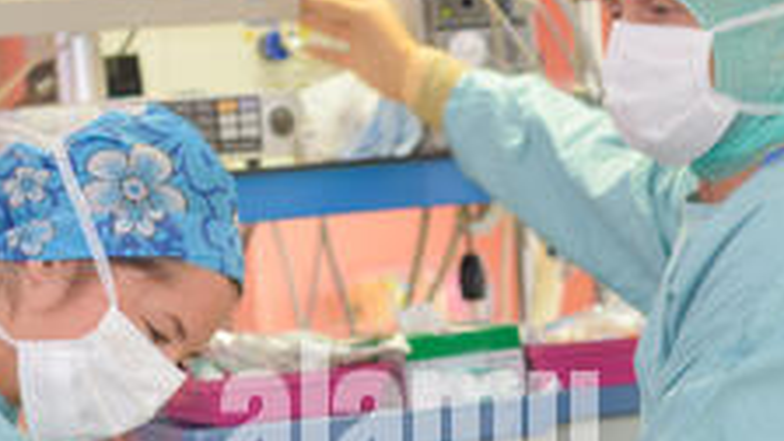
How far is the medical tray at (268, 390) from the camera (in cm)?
212.7
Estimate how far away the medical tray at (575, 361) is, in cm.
228.1
